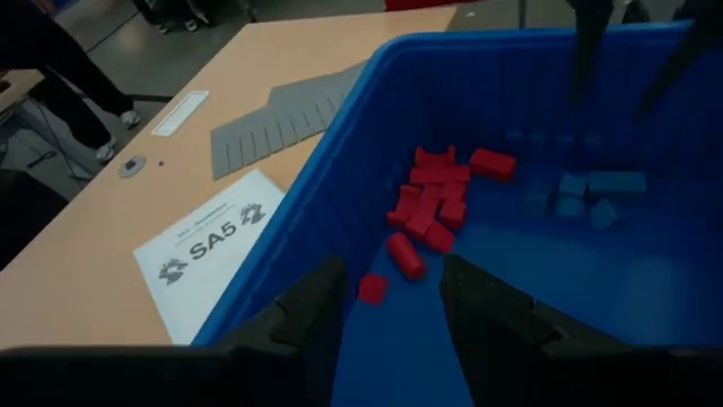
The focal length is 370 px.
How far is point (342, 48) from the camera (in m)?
0.954
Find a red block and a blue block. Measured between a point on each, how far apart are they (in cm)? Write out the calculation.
Red block: at (400, 248), depth ≈ 49.0 cm
Blue block: at (603, 214), depth ≈ 44.6 cm
Offset in the image plane ≈ 25.1 cm
Depth offset = 49.0 − 44.6 = 4.4 cm
Distance = √(offset in the image plane² + depth offset²) = √(25.1² + 4.4²) = 25.5 cm
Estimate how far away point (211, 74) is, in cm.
109.3
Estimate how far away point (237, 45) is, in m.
1.164
